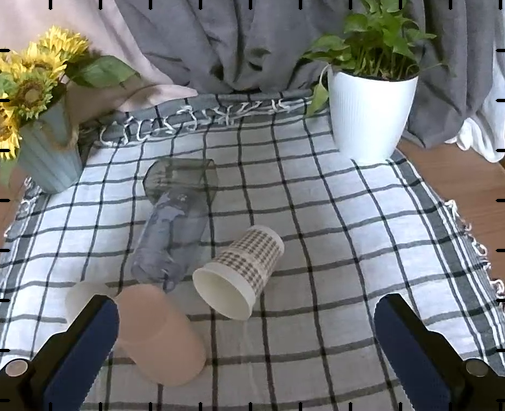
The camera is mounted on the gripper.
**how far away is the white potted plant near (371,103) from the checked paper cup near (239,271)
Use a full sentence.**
The checked paper cup near (239,271) and the white potted plant near (371,103) are 29.4 cm apart.

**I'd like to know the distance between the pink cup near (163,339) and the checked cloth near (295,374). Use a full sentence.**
The real-world distance between the pink cup near (163,339) and the checked cloth near (295,374) is approximately 14.3 cm.

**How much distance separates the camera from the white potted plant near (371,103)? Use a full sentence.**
The camera depth at the white potted plant near (371,103) is 43.0 cm.

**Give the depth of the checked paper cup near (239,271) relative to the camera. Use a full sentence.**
The checked paper cup near (239,271) has a depth from the camera of 32.5 cm.

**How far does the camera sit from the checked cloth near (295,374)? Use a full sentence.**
From the viewpoint of this photo, the checked cloth near (295,374) is 30.4 cm away.

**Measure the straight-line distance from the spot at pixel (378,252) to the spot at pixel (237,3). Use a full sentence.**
The distance separating the spot at pixel (378,252) and the spot at pixel (237,3) is roughly 45.8 cm.

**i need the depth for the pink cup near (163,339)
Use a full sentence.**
The distance between the camera and the pink cup near (163,339) comes out to 24.7 cm.

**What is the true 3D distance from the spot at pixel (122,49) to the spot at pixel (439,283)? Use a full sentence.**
distance from the spot at pixel (122,49) to the spot at pixel (439,283) is roughly 65.0 cm

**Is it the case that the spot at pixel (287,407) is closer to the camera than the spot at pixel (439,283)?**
Yes.

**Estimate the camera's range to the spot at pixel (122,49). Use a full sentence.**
The distance between the camera and the spot at pixel (122,49) comes out to 55.5 cm.

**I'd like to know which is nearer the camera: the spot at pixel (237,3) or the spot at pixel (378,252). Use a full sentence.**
Measured from the camera, the closer of the spot at pixel (237,3) and the spot at pixel (378,252) is the spot at pixel (378,252).

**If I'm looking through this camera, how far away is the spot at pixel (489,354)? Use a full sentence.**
Looking through the camera, the spot at pixel (489,354) is about 27.7 cm away.

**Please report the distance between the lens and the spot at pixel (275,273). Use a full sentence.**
The picture puts the spot at pixel (275,273) at a depth of 39.3 cm.

